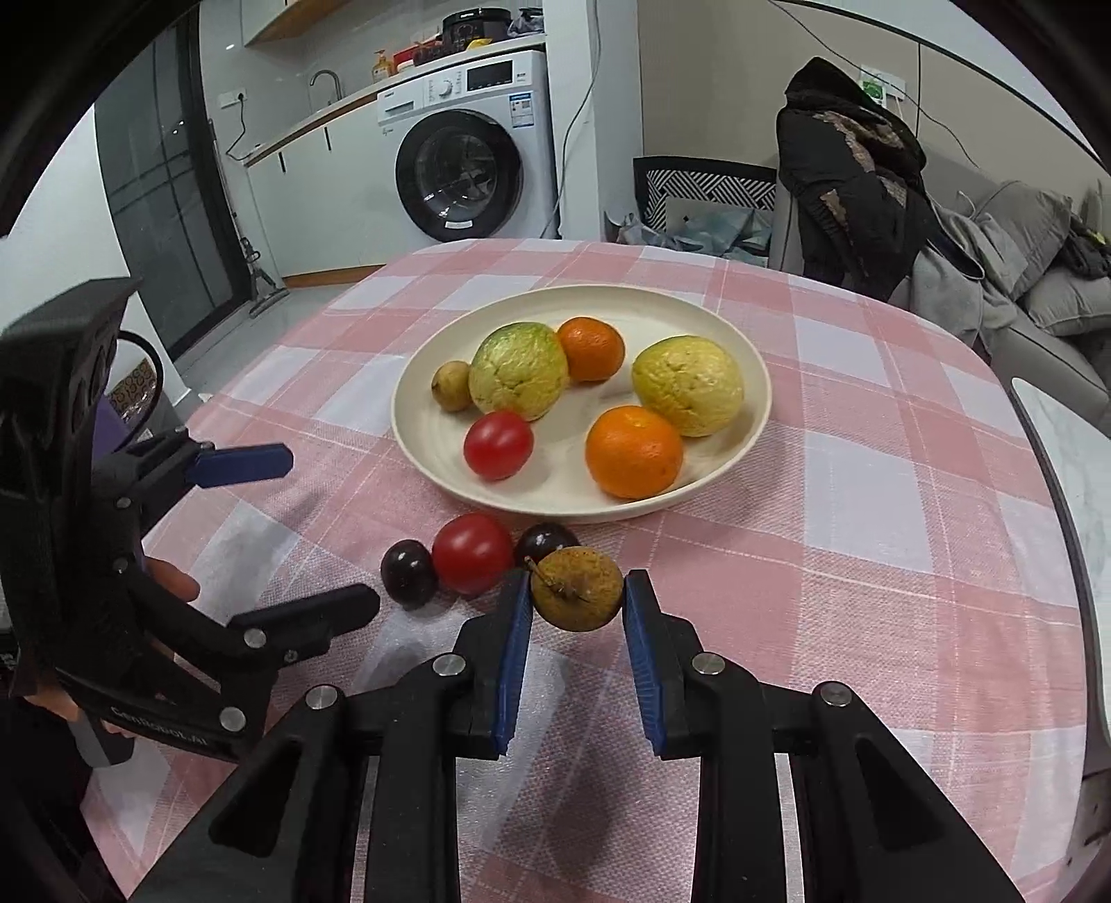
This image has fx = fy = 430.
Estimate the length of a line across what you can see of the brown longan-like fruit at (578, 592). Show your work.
Physical size ≈ 2.4 cm
Edge pixels: (570, 547), (585, 631)
Size in pixels = √((585 − 570)² + (631 − 547)²) = 85 px
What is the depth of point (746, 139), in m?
1.067
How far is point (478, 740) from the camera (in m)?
0.065
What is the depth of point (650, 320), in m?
0.264
